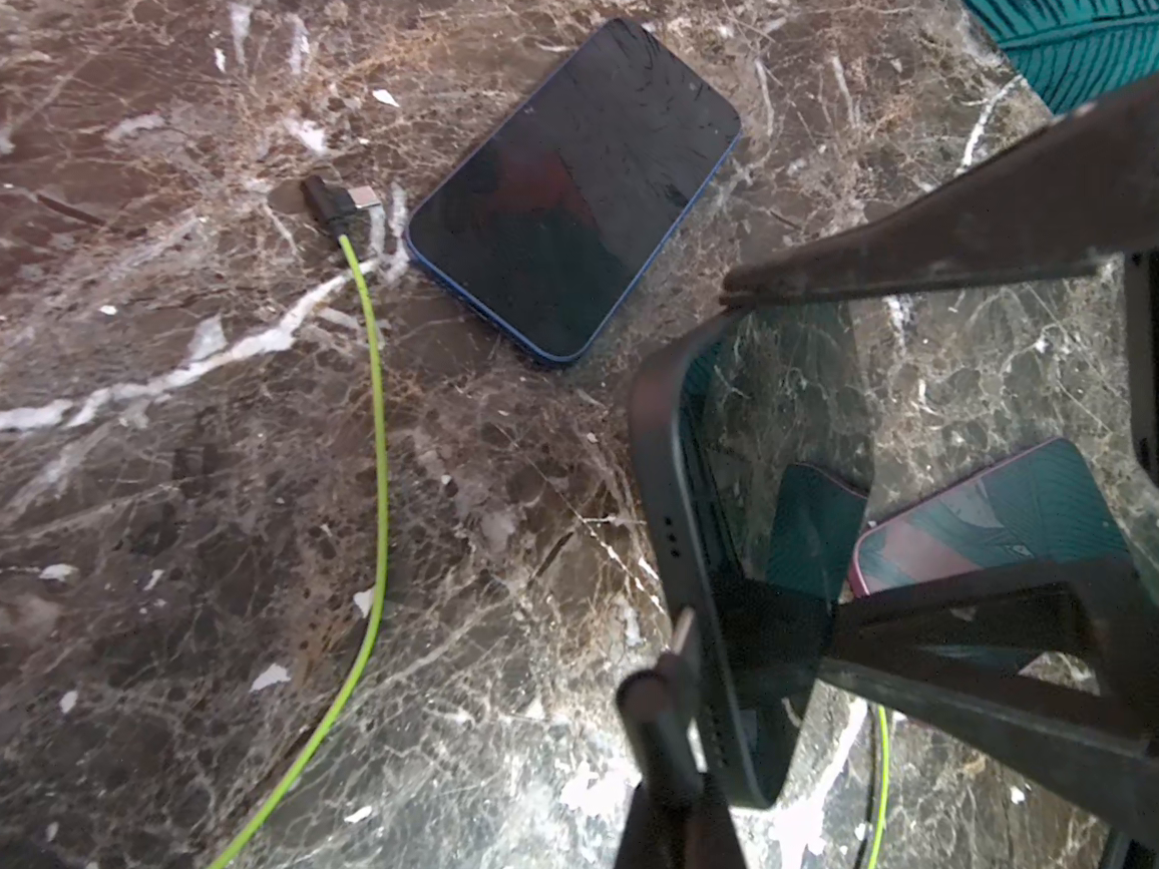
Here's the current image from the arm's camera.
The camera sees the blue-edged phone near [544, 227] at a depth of 240 mm.
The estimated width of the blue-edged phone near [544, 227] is 71 mm.
